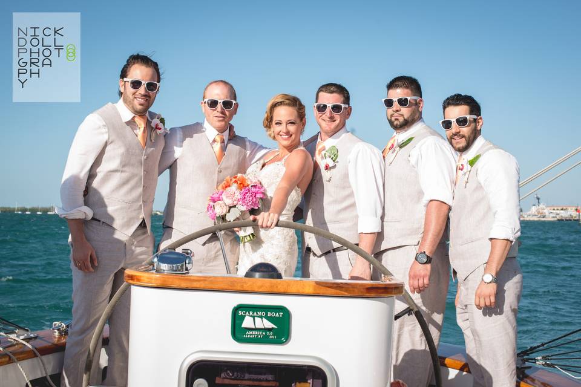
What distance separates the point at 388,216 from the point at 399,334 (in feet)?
2.31

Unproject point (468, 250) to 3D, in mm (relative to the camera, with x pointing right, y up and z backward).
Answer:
(990, -314, -3258)

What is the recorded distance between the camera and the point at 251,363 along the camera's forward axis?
7.50 ft

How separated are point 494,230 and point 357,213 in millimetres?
872

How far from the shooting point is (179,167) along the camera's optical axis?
12.8ft

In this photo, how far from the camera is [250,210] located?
365 cm

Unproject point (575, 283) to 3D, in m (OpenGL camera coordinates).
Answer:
(9.25, -2.91, -19.00)

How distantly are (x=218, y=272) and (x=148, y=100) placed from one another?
1196mm

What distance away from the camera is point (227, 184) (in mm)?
3625

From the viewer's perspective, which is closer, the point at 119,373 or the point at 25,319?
the point at 119,373

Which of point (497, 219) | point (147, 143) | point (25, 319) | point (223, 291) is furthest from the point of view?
point (25, 319)

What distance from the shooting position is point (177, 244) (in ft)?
8.23

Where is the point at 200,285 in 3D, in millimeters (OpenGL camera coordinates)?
(-347, -354, -2262)

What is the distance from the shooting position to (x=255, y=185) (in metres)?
3.62

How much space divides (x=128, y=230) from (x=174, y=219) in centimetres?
32

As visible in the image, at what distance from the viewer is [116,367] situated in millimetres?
3752

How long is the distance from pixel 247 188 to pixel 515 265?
1588 mm

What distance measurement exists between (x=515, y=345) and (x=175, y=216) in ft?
7.15

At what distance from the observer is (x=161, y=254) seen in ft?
7.75

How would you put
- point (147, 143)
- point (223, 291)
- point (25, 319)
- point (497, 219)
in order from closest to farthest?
point (223, 291) → point (497, 219) → point (147, 143) → point (25, 319)

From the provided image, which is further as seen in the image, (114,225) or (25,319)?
(25,319)

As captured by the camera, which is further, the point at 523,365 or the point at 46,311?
the point at 46,311

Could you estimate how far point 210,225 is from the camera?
3771 mm
